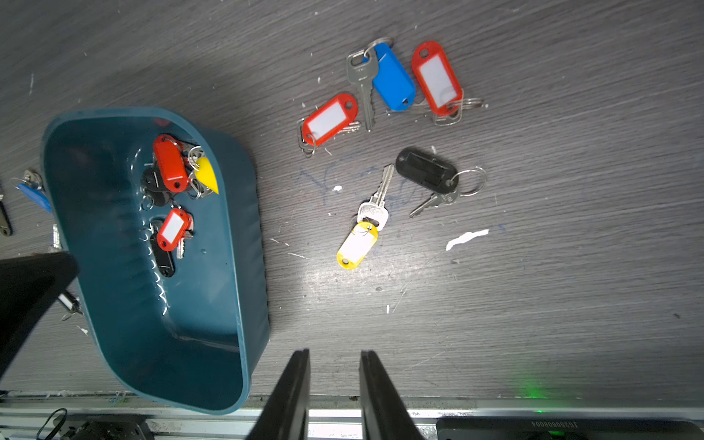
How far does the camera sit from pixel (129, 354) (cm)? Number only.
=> 24.7
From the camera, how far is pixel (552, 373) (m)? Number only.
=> 0.212
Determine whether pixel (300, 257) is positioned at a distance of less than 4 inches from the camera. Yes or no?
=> no
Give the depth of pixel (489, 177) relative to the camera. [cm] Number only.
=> 18.4
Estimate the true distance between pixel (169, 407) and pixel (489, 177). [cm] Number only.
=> 47.7
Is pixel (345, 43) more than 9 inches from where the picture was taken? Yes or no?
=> no
